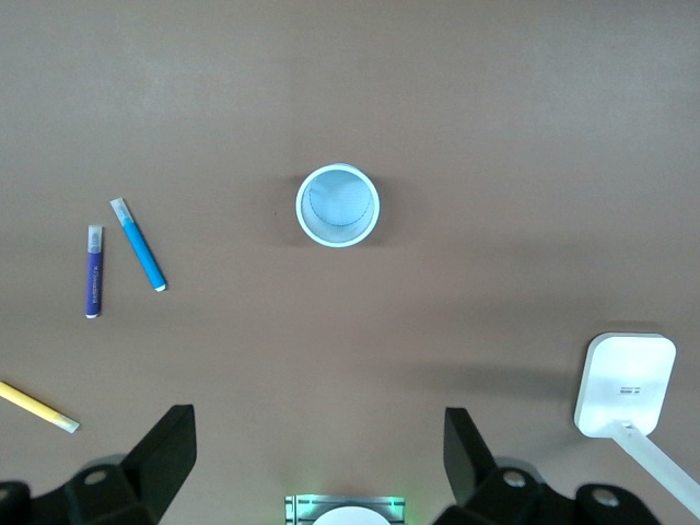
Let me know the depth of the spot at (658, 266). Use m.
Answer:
0.579
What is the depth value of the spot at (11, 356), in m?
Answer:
0.614
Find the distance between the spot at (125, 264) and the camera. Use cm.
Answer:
57.7
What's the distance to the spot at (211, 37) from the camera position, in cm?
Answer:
50.2
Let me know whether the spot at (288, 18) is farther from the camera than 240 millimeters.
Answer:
Yes
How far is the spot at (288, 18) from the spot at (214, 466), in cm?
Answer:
65.1
